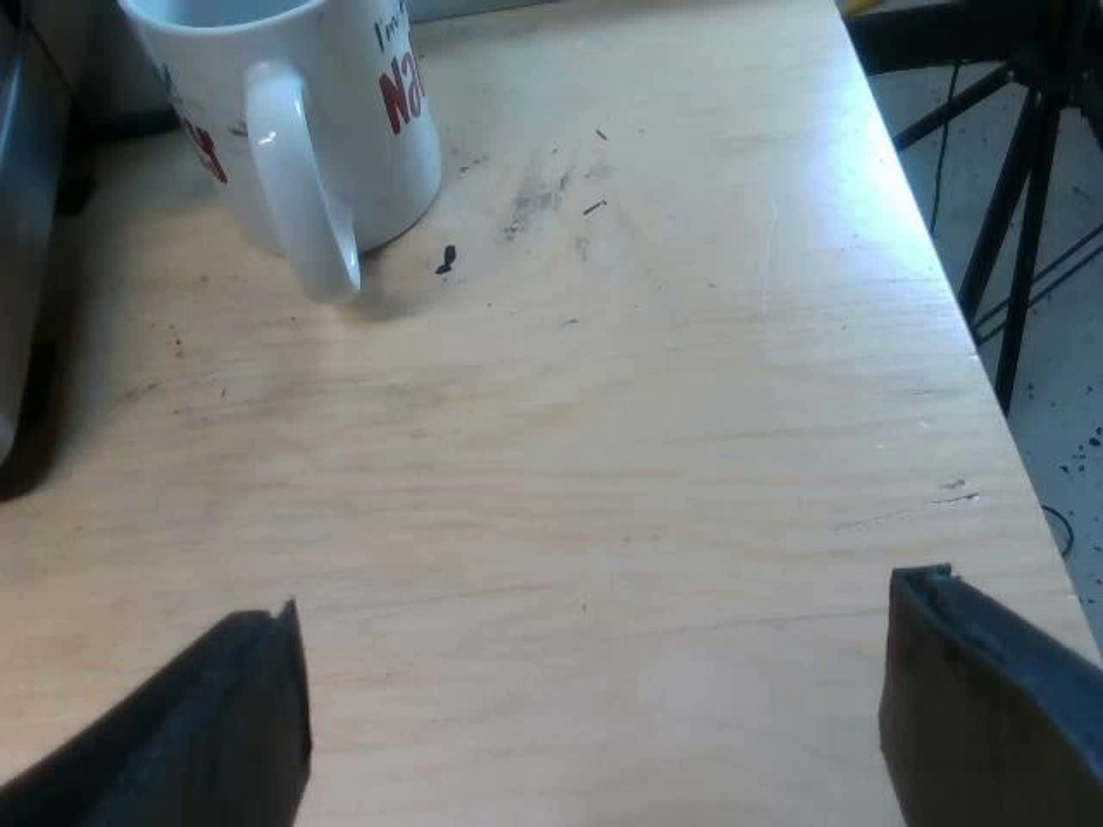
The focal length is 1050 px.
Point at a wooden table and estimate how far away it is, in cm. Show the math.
Location: (657, 431)
Edge pixels: (47, 413), (1000, 413)
Apparent size = 1000 − 47 = 953 px
Real size ≈ 29.8 cm
Depth = focal length × real size ÷ apparent size = 1050 × 29.8 ÷ 953 = 32.8 cm
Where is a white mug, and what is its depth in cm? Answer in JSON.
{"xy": [304, 121], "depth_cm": 29.3}
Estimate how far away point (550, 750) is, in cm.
27.1
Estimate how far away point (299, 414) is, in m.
0.335
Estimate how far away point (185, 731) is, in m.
0.081
